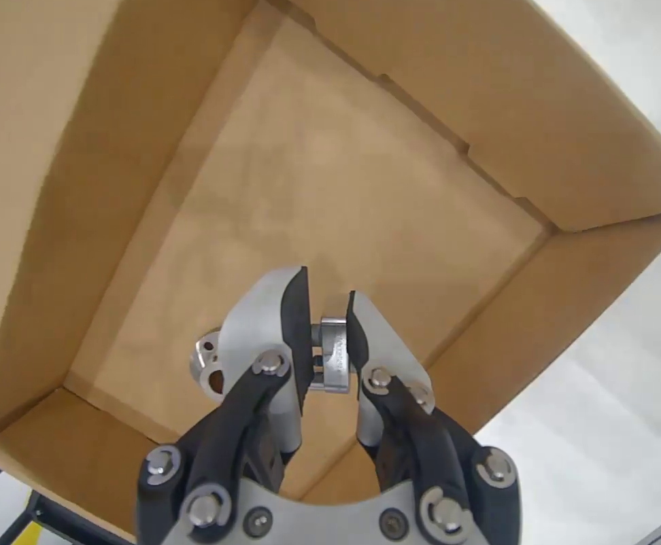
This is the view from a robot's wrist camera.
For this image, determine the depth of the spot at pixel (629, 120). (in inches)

5.1 in

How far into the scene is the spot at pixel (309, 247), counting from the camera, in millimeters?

195 mm

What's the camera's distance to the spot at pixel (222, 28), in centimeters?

15.2 cm

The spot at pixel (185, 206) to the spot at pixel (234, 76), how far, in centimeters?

7.3 cm

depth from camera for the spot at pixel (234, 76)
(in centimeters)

17.0 cm

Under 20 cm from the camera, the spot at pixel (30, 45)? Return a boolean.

true

